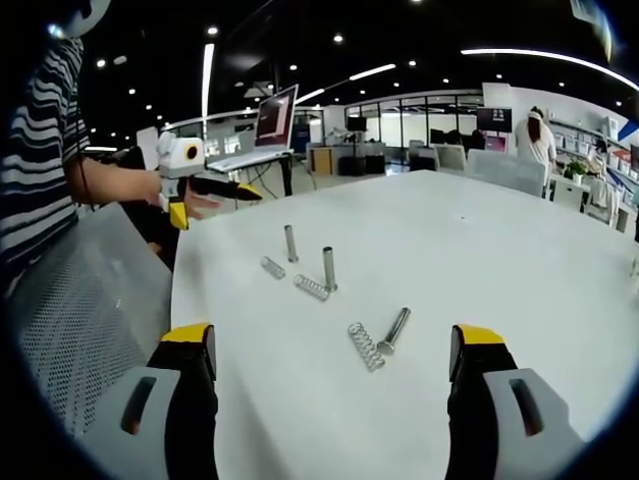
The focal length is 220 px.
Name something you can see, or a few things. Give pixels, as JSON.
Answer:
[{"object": "grey mesh chair", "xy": [84, 301]}]

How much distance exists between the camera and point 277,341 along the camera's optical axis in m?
0.197

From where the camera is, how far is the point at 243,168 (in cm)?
62.8

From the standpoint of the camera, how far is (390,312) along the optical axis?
0.713ft

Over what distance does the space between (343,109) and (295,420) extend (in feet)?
20.120

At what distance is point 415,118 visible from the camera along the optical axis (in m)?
4.447

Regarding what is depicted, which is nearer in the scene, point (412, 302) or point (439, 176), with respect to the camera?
point (412, 302)

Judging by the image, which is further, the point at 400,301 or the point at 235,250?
the point at 235,250

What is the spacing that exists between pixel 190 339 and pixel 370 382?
0.462 ft

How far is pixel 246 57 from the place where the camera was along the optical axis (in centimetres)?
277.0

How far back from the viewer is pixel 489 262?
0.870ft

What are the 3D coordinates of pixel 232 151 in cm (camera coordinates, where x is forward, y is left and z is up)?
(449.9, 205.4, 207.6)

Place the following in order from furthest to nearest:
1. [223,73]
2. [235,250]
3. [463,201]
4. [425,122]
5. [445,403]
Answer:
[425,122]
[223,73]
[463,201]
[235,250]
[445,403]

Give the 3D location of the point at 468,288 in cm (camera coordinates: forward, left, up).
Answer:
(22.5, -19.0, -6.4)

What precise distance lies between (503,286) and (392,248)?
0.640 ft

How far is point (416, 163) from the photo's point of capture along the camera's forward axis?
410.7cm

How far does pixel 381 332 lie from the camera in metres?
0.194

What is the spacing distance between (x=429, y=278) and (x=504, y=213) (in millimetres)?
435
